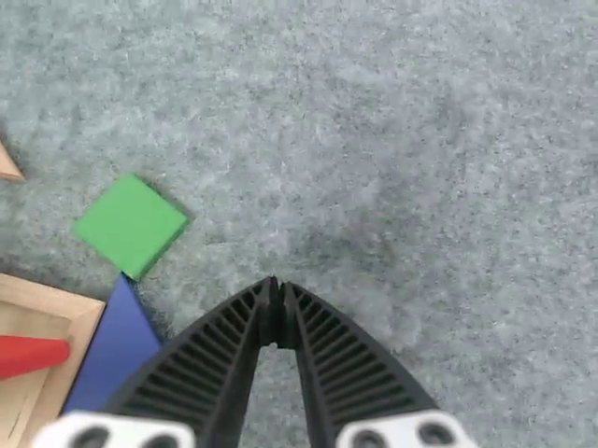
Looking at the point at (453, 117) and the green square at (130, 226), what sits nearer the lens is the green square at (130, 226).
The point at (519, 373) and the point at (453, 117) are 133 millimeters apart.
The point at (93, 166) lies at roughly 200 millimeters from the camera.
